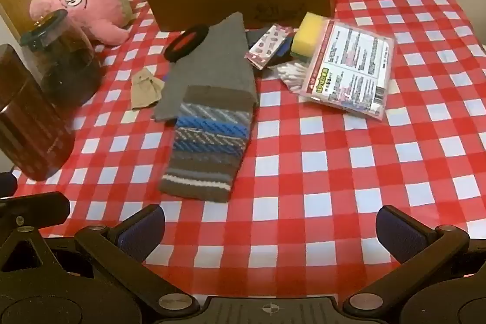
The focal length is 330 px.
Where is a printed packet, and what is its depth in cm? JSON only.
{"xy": [352, 68], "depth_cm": 40.6}
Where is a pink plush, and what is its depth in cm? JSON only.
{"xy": [95, 2], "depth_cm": 55.6}
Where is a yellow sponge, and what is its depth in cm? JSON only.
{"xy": [310, 29], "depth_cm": 44.2}
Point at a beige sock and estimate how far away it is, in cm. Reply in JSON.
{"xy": [145, 88], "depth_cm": 48.1}
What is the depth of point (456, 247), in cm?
7.5
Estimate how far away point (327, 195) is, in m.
0.34
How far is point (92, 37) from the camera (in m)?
0.61
